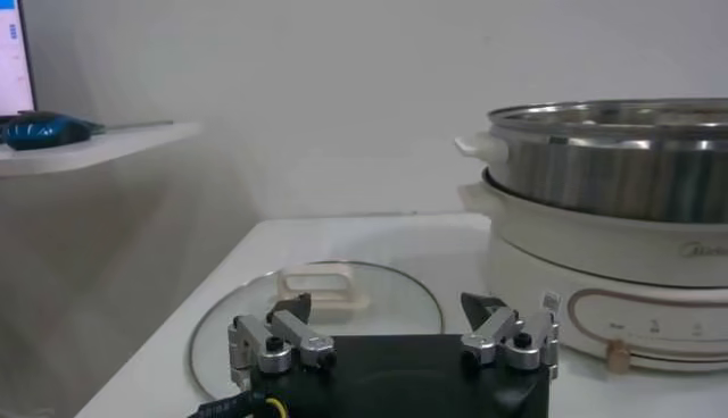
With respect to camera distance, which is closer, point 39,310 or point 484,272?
point 484,272

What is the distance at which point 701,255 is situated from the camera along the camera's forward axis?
27.8 cm

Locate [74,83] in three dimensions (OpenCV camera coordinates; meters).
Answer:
(-0.562, -0.255, 0.720)

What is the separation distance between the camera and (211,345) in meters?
0.402

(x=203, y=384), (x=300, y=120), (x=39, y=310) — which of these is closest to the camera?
(x=203, y=384)

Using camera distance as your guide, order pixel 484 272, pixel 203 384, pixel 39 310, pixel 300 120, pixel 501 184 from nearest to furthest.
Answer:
1. pixel 203 384
2. pixel 501 184
3. pixel 484 272
4. pixel 300 120
5. pixel 39 310

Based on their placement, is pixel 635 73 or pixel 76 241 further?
pixel 76 241

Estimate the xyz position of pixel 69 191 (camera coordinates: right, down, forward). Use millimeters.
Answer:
(-622, -50, 785)

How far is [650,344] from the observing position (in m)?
0.308

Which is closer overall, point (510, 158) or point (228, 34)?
point (510, 158)

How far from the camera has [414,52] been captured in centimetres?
67.4

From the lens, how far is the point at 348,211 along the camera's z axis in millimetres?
771

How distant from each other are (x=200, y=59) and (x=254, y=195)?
27.3cm

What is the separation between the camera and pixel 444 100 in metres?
0.696

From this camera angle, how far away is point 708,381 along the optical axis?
318 millimetres

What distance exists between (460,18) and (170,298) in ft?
2.744

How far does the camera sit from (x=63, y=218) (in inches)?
31.66

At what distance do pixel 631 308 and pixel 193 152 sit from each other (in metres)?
0.744

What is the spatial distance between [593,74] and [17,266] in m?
1.266

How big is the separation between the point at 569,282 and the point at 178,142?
2.365 ft

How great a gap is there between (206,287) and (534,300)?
0.422 meters

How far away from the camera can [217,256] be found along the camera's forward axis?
0.817 meters

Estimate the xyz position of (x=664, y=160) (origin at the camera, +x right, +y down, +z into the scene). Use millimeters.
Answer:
(215, -39, 266)
